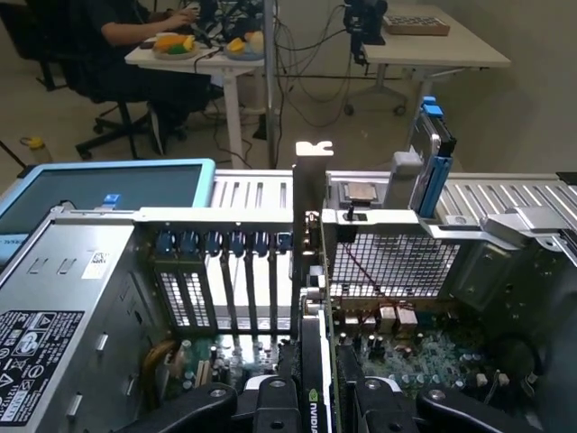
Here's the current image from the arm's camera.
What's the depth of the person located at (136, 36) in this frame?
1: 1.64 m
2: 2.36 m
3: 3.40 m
1

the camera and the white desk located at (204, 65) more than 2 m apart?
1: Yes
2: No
2

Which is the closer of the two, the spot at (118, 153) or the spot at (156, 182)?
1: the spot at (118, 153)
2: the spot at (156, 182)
2

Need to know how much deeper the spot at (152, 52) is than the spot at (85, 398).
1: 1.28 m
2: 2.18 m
1

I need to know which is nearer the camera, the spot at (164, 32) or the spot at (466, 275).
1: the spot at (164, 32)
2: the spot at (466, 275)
2

